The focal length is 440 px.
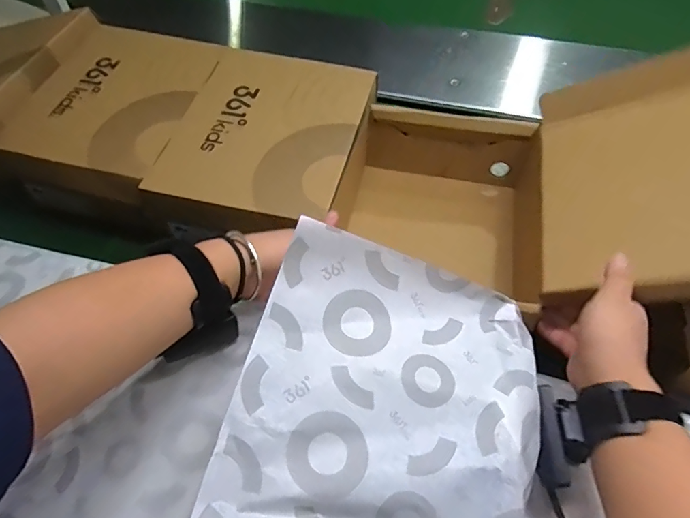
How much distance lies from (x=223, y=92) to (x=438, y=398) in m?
0.498

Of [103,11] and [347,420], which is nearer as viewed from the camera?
[347,420]

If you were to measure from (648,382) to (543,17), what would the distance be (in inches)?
77.95

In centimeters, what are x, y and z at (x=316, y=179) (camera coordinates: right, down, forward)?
(-3.5, -9.7, 53.8)

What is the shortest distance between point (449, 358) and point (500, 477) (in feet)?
0.255

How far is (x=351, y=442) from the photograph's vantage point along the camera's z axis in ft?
0.894

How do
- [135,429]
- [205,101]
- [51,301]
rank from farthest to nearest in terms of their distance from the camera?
[205,101]
[135,429]
[51,301]

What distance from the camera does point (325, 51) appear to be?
0.942 m

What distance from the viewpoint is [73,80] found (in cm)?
60.7

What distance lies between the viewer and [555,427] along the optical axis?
32.8cm

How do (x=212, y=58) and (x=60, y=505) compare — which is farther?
(x=212, y=58)

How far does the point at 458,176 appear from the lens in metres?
0.672

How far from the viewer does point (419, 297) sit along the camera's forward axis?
330 mm

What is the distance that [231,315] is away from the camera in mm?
386

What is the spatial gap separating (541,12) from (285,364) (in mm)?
2077

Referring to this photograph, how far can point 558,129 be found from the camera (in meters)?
0.543

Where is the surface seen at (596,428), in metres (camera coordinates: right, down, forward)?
(0.170, 0.114, 0.307)

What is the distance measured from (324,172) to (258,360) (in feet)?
1.000

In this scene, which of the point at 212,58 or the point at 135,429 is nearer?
the point at 135,429

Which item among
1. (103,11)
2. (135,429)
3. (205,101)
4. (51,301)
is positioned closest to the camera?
(51,301)

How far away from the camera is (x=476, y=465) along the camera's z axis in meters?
0.270

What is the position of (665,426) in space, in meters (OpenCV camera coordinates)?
(0.198, 0.104, 0.283)

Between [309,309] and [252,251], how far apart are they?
0.091m
